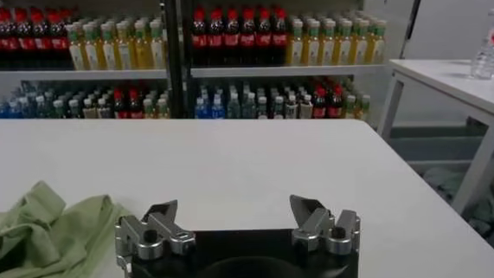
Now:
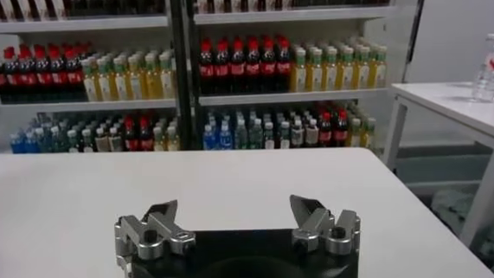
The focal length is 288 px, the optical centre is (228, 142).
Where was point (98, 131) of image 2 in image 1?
[85, 101]
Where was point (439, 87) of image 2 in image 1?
[438, 64]
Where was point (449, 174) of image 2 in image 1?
[438, 154]
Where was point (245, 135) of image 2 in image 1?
[238, 109]
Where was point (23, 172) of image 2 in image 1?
[1, 137]
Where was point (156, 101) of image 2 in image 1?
[146, 72]
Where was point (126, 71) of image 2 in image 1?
[115, 39]
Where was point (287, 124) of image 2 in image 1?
[281, 99]
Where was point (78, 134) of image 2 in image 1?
[65, 105]
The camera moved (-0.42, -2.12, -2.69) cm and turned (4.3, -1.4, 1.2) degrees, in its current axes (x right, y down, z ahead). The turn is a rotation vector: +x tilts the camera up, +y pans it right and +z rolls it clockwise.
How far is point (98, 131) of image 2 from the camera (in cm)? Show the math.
Match in image 1: (85, 101)
Lens distortion: small
Corrected for the turn = (85, 101) rotated by (-4.3, 1.4, -1.2) degrees = (94, 126)
Parallax in y = 126 - 131 = -5 px, too small to triangulate
Estimated depth ≈ 142.2 cm
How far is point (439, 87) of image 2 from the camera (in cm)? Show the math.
Match in image 1: (438, 64)
Lens distortion: small
Corrected for the turn = (438, 64) rotated by (-4.3, 1.4, -1.2) degrees = (444, 81)
Parallax in y = 81 - 87 = -6 px, too small to triangulate
Estimated depth ≈ 112.4 cm
